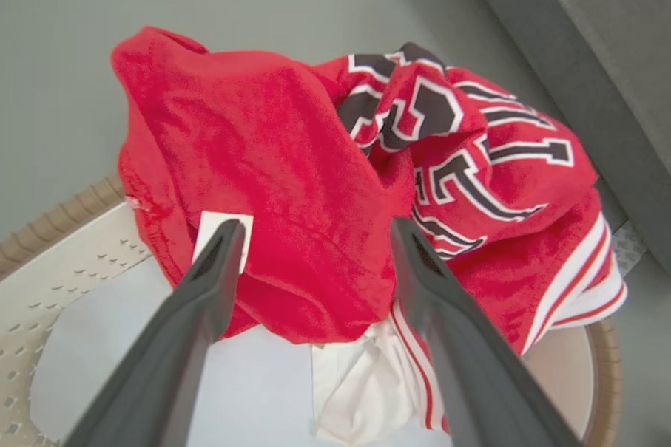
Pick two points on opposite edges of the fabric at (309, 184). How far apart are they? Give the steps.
Real size ≈ 22.3 cm
Opposite edges: (128, 100), (599, 318)
Size in pixels = √((599 - 128)² + (318 - 100)²) = 519 px
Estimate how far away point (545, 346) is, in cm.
19.8
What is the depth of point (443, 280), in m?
0.08
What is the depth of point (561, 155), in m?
0.14
